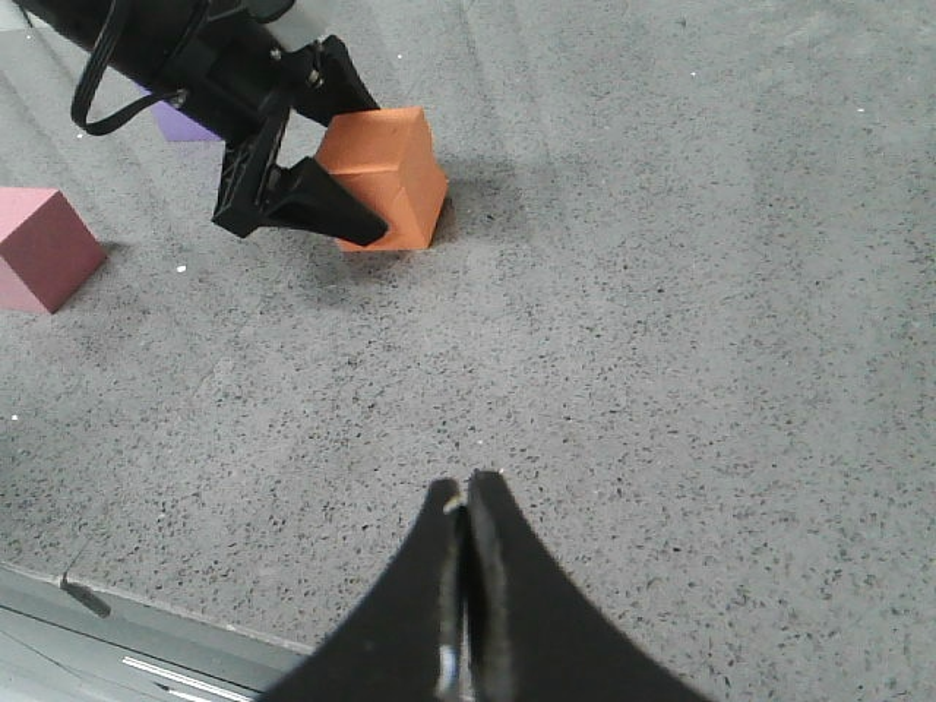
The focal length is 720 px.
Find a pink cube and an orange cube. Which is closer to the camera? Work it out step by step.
Pink cube: pixel (50, 252), depth: about 47.8 cm
Orange cube: pixel (375, 152), depth: about 41.5 cm
Comparison: 41.5 < 47.8
Answer: orange cube
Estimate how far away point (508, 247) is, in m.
0.429
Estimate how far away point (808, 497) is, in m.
0.283
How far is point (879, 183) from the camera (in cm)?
39.7
